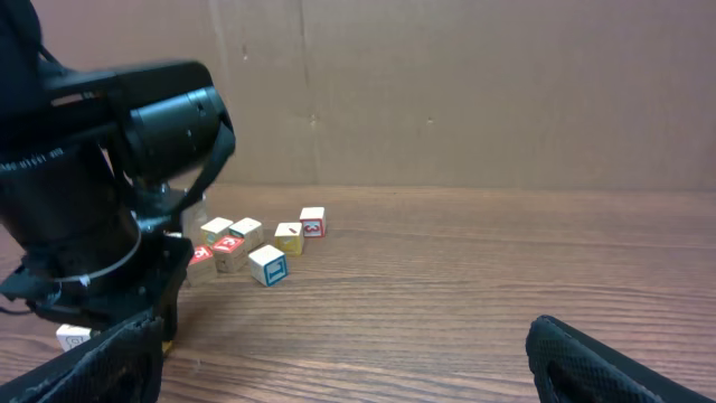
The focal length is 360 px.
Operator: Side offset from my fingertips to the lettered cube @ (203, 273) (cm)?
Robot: 17.4 centimetres left, approximately.
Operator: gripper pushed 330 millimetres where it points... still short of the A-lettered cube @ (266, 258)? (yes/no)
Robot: No.
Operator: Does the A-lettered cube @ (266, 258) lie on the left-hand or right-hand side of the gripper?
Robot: Pretty sure it's left.
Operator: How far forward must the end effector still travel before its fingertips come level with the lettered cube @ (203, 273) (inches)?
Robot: Looks like 10.4 inches.
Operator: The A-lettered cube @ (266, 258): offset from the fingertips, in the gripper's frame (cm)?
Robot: Move the gripper 9.8 centimetres left, 15.2 centimetres down and 26.3 centimetres forward.
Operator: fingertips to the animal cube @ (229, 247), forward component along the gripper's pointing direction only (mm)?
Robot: 291 millimetres forward.
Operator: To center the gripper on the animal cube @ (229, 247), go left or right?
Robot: Easy: left.
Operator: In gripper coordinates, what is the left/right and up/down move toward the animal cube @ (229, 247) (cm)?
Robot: To line the gripper up with the animal cube @ (229, 247) in its own frame, it should move 14.9 centimetres left and 15.6 centimetres down.
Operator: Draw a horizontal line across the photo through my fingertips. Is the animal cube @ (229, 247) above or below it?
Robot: The animal cube @ (229, 247) appears above the fingertips in the photo.
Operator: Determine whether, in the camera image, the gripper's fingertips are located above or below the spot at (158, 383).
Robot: The gripper's fingertips appear above the spot at (158, 383) in the camera image.
